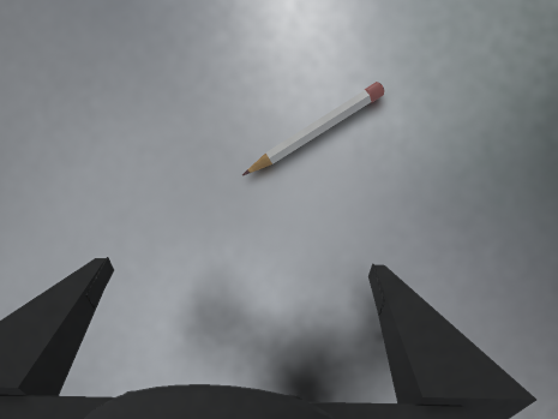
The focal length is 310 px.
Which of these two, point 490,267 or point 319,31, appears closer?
point 490,267

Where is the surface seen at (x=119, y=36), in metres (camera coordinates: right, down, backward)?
(-0.122, -0.132, -0.242)

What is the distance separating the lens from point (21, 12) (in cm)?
28.1

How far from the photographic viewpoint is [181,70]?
8.57 inches

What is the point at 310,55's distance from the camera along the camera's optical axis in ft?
0.651

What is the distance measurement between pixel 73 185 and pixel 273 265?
0.147 meters

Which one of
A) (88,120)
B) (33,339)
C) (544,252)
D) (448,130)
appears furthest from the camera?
(88,120)

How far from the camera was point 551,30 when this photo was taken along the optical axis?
0.558ft

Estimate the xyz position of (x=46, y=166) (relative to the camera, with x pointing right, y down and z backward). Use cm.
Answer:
(-16.1, -3.0, -21.7)

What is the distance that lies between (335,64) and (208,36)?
0.095 metres

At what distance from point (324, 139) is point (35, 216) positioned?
19.3cm

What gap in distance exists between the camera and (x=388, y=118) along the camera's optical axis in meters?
0.174

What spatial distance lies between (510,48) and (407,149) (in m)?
0.079

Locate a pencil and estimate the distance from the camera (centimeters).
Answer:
(318, 126), 17.2 centimeters

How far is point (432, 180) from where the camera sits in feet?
0.519

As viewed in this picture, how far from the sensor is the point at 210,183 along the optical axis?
0.185 m

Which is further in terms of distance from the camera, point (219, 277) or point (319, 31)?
point (319, 31)

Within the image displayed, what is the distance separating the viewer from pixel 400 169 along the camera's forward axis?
163 mm
